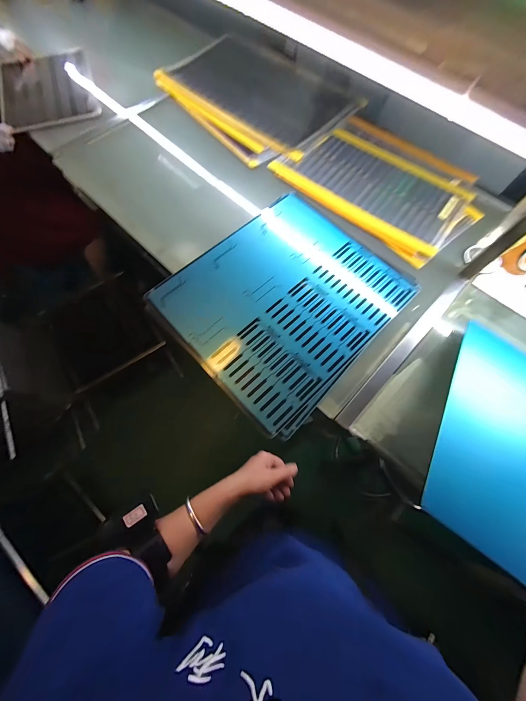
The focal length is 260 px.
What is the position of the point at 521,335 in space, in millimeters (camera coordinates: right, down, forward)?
(604, -35, 608)

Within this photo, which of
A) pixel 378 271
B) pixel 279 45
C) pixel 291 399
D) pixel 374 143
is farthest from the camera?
pixel 279 45

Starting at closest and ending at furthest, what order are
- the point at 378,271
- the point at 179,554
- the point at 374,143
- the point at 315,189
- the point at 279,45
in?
the point at 179,554, the point at 378,271, the point at 315,189, the point at 374,143, the point at 279,45

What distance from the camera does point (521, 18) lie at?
28.82 inches

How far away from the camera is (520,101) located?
39.9 centimetres

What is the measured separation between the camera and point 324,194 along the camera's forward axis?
0.74 metres

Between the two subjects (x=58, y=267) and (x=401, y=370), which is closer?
(x=401, y=370)

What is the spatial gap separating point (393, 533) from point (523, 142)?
1.25 metres

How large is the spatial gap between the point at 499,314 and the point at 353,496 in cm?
91.7

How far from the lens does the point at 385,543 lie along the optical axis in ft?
3.45

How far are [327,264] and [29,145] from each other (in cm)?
111.4

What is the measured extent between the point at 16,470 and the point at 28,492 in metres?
0.09

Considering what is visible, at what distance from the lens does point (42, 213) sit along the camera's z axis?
110.5 cm

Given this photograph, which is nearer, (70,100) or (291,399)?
(291,399)

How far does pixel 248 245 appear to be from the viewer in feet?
2.18

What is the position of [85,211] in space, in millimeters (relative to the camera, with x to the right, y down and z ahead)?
(-808, -633, 1185)

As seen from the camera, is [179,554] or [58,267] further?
[58,267]

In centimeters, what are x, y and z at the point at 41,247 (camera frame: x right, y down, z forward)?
(-100.1, -46.5, 117.4)

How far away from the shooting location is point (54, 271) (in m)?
1.24

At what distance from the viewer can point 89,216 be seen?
120.1 centimetres

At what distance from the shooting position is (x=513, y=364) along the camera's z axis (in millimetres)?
637

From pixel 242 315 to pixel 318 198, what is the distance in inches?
17.00

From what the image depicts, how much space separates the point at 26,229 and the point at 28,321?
1.301ft
